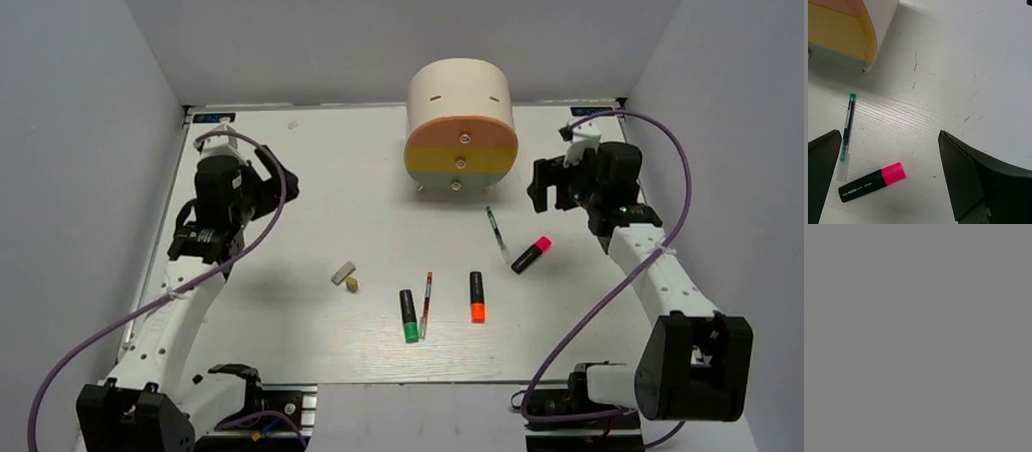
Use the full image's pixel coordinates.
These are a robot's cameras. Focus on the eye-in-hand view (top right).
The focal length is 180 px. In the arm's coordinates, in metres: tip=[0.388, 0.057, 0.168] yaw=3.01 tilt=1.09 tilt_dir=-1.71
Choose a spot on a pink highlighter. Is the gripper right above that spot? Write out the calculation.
Pink highlighter: at (871, 182)
Where the gripper would land: (893, 143)
Offset right in the picture ~ -0.031 m
Offset up in the picture ~ -0.060 m
Picture right, in the arm's axes = (cos(yaw), sin(yaw)) = (cos(3.01), sin(3.01)) = (-0.991, 0.131)
Picture up, in the arm's axes = (-sin(yaw), cos(yaw)) = (-0.131, -0.991)
Move = offset right * picture right + offset up * picture up = -0.031 * (-0.991, 0.131) + (-0.060) * (-0.131, -0.991) = (0.039, 0.055) m
Target = tip + move = (0.388, 0.057) + (0.039, 0.055) = (0.427, 0.112) m
Length of the move = sqrt(0.039**2 + 0.055**2) = 0.067 m
Lined up (within 0.02 m)? 0.067 >= 0.02, so no
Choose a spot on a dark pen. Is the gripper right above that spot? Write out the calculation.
Dark pen: at (846, 134)
Where the gripper would land: (893, 143)
Offset right in the picture ~ -0.076 m
Offset up in the picture ~ 0.014 m
Picture right, in the arm's axes = (cos(yaw), sin(yaw)) = (cos(3.01), sin(3.01)) = (-0.991, 0.131)
Picture up, in the arm's axes = (-sin(yaw), cos(yaw)) = (-0.131, -0.991)
Move = offset right * picture right + offset up * picture up = -0.076 * (-0.991, 0.131) + 0.014 * (-0.131, -0.991) = (0.073, -0.024) m
Target = tip + move = (0.388, 0.057) + (0.073, -0.024) = (0.461, 0.033) m
Length of the move = sqrt(0.073**2 + (-0.024)**2) = 0.077 m
Lined up (within 0.02 m)? 0.077 >= 0.02, so no
